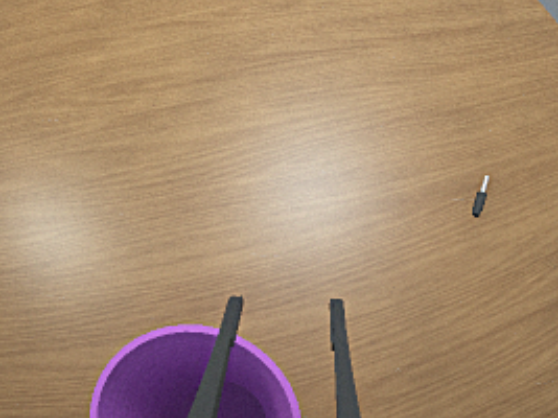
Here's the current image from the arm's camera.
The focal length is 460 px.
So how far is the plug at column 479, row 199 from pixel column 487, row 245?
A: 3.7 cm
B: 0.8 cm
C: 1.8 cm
A
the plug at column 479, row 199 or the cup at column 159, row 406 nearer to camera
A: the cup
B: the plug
A
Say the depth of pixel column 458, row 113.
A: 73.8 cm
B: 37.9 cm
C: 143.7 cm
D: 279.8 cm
B
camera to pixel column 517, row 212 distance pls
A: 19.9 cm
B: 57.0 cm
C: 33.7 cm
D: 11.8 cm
C
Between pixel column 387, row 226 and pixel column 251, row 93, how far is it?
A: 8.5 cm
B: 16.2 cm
B
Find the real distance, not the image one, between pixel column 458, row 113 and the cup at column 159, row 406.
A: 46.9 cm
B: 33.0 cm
B
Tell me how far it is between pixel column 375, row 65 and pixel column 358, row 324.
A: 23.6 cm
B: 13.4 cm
A
